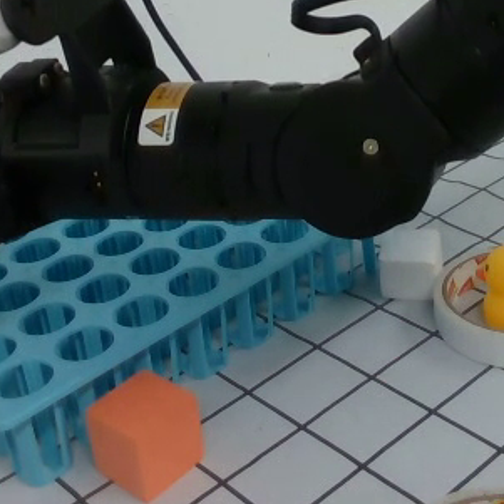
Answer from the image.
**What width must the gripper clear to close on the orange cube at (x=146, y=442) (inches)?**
2.0 inches

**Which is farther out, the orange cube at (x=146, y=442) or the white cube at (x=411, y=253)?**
The white cube

